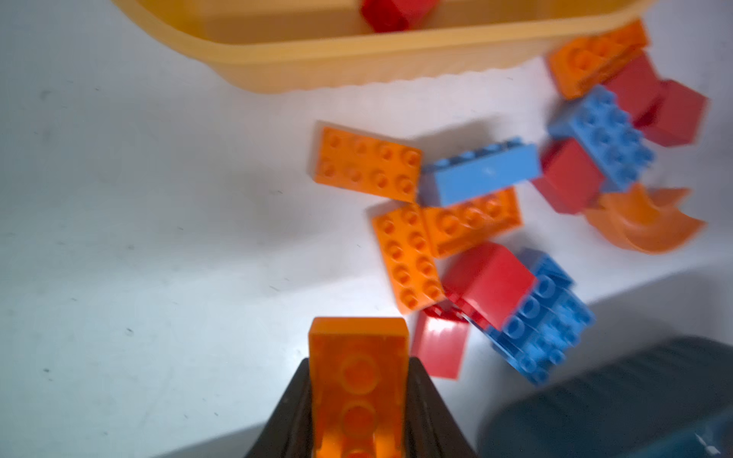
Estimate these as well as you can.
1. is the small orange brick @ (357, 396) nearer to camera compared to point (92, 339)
yes
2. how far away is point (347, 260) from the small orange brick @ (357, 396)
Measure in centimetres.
9.6 cm
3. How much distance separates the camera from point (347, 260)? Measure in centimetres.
Depth: 17.2 cm.
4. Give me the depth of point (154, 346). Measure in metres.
The depth is 0.158 m.
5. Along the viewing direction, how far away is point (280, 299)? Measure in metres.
That's 0.167 m.
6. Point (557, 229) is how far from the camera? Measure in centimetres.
Roughly 19.4 cm from the viewpoint.
